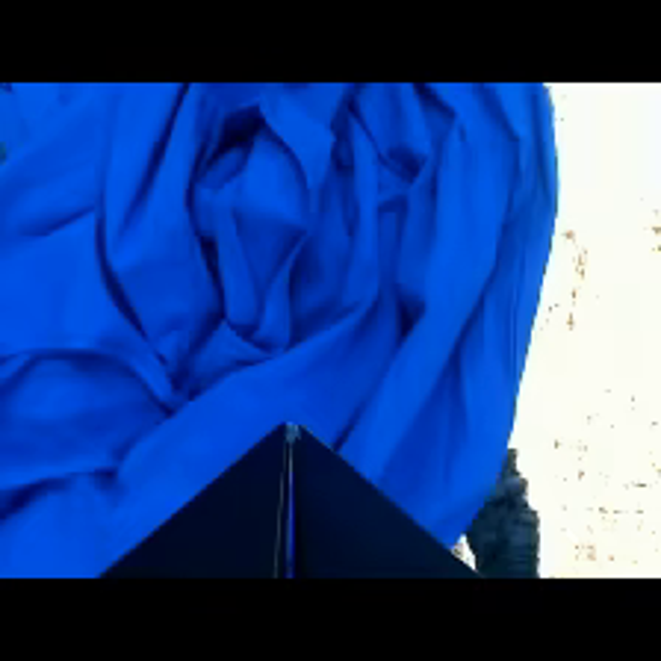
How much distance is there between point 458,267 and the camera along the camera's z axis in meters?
0.400

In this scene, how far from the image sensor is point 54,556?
450 millimetres

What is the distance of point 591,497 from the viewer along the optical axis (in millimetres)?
406

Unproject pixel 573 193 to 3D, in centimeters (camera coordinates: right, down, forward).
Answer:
(17.9, -10.8, 42.3)

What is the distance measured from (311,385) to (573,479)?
168mm

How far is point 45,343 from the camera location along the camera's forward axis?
44.9cm

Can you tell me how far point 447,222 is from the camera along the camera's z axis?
15.94 inches

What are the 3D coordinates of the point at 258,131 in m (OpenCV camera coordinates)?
(-0.019, -0.154, 0.442)

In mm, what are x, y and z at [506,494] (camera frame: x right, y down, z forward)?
(134, 78, 415)

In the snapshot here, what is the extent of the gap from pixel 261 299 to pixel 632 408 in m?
0.236

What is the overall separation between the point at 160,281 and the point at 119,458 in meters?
0.123

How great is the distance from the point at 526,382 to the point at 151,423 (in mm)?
245

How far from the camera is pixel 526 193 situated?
409 millimetres

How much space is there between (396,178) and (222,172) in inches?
4.51

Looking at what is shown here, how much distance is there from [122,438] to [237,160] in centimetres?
20.2

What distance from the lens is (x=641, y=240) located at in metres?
0.412

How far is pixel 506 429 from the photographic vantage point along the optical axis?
15.84 inches

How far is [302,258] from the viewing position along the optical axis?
43.2cm
